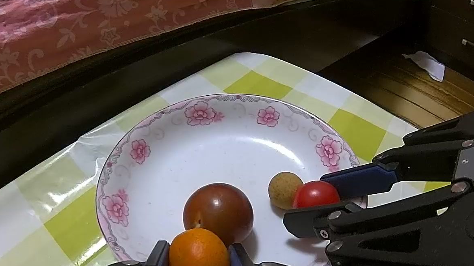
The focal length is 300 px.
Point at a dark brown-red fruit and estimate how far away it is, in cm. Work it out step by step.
Position in the image: (217, 212)
Edge pixels: (187, 198), (252, 226)
Size in the image = sqrt((252 - 187)**2 + (226 - 198)**2) = 71 px
Physical size ~ 4.1 cm
Depth = focal length * physical size / size in the image = 300 * 4.1 / 71 = 17.3 cm
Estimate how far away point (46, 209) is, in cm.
22.1
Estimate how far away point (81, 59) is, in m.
0.26
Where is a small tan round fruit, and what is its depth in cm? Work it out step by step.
Position in the image: (285, 189)
Edge pixels: (275, 207), (291, 172)
Size in the image = sqrt((291 - 275)**2 + (207 - 172)**2) = 38 px
Physical size ~ 2.5 cm
Depth = focal length * physical size / size in the image = 300 * 2.5 / 38 = 19.7 cm
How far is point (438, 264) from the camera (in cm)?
6.2
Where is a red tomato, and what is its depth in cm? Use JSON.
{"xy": [316, 194], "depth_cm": 16.8}
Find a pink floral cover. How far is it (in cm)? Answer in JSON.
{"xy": [75, 3], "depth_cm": 22.1}
